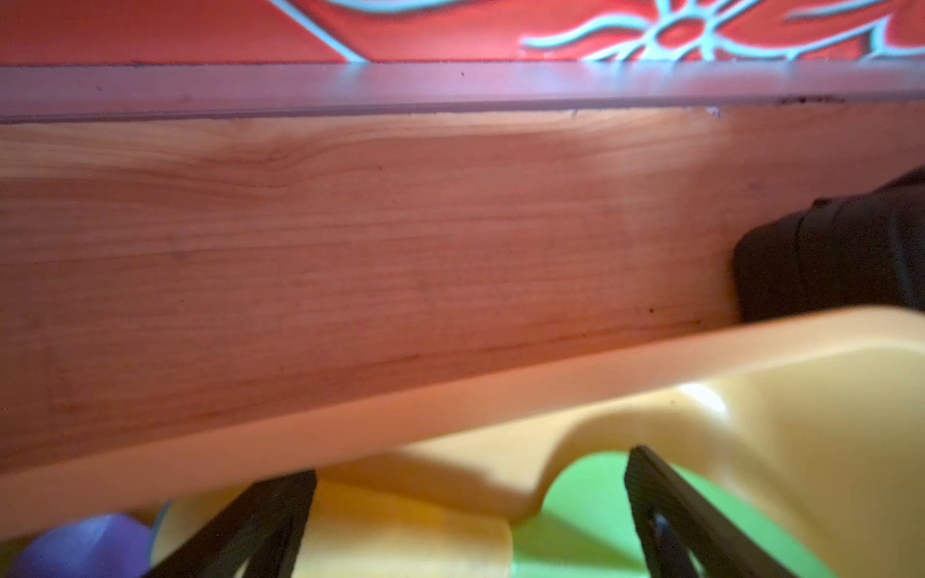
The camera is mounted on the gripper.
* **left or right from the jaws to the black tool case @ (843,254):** Right
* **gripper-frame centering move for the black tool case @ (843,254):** 12 centimetres to the right; 5 centimetres up
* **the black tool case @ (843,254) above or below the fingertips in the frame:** Above
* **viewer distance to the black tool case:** 11 centimetres
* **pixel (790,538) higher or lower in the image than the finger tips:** Lower
